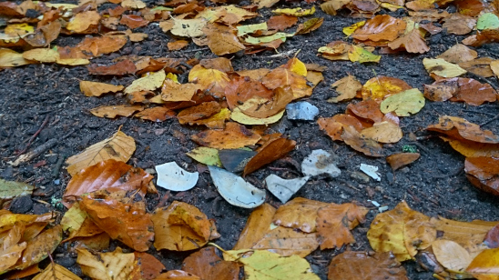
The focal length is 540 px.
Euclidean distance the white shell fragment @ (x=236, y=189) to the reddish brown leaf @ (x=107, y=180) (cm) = 9.3
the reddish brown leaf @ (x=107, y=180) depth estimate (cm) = 38.8
